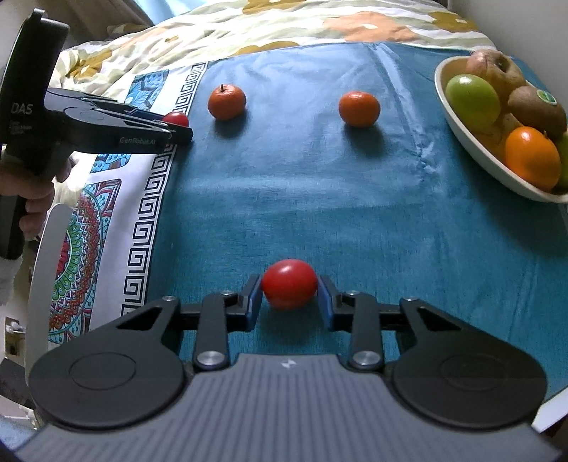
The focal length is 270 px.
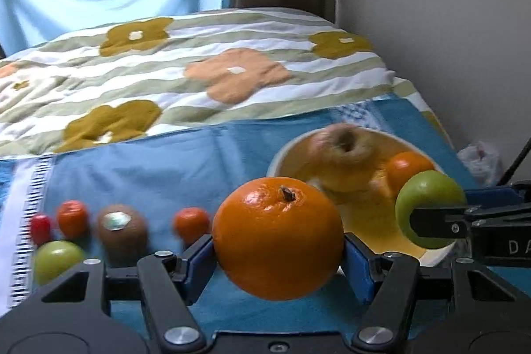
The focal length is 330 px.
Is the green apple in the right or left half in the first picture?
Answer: Right
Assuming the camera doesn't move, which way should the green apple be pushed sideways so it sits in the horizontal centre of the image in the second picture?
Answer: Right
